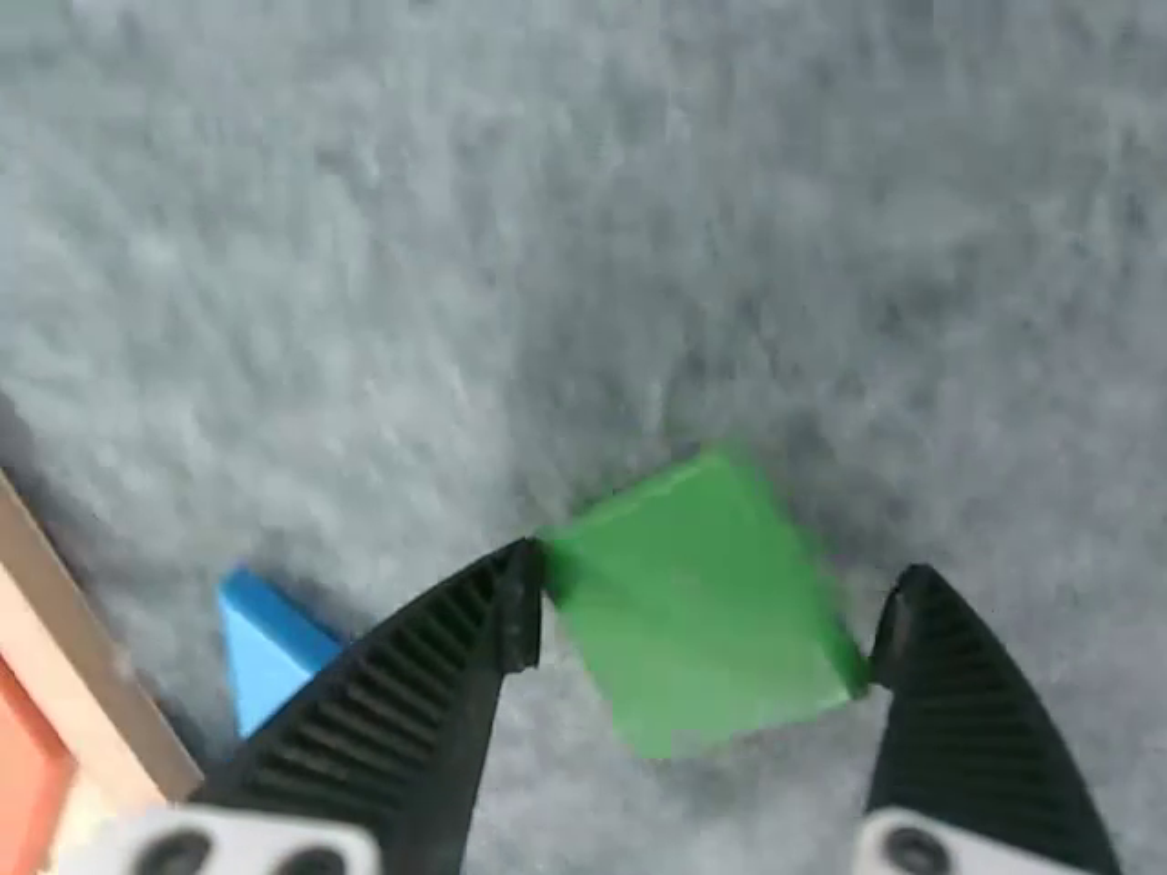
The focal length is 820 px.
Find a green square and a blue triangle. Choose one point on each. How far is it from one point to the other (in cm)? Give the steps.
Green square: at (702, 602), depth ≈ 12.0 cm
Blue triangle: at (268, 640), depth ≈ 12.5 cm
Gap across the image ≈ 6.6 cm
Depth gap = 12.5 − 12.0 = 0.5 cm
Distance = √(gap across the image² + depth gap²) = √(6.6² + 0.5²) = 6.6 cm
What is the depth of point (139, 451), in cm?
12.3
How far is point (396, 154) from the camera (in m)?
0.108
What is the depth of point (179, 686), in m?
0.137
